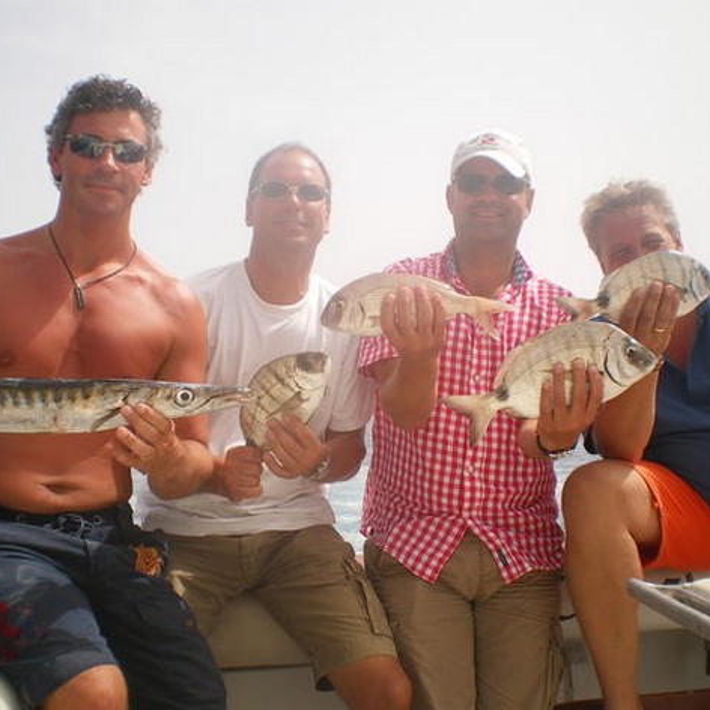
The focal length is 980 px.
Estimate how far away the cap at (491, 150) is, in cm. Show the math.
Opposite edges: (451, 161), (531, 164)
Actual size ≈ 16.9 cm
Size in pixels = √((531 - 451)² + (164 - 161)²) = 80 px
Distance from the camera = focal length · actual size / size in pixels = 980 · 16.9 / 80 = 207.0 cm
